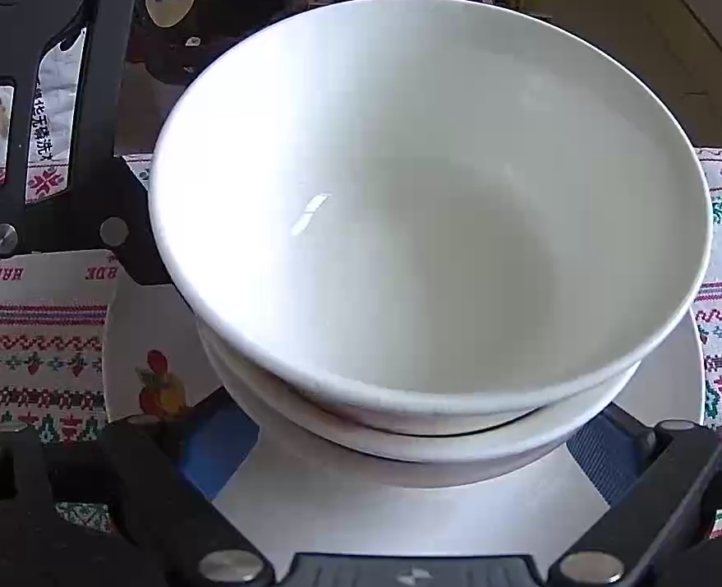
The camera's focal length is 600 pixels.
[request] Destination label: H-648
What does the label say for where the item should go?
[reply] The destination label says H-648.
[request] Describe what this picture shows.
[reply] White bowls are stacked on a pale plate with a fruit design, over a patterned cloth, with black gripper parts around the edges.
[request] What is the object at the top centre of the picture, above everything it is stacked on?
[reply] It is a white bowl.
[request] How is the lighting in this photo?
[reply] Light falls unevenly, with a bright left side and a softer shadow inside the top bowl.
[request] Give me the depth of pixel (12, 149). (in centimeters) Return JSON.
[reply] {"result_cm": 12.2}
[request] Pixel (99, 344) closer than 50 centimetres to the lens? Return JSON.
[reply] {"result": true}
[request] please estimate depth for the plate at pixel (673, 383)
(in centimeters) Return JSON.
[reply] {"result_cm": 17.4}
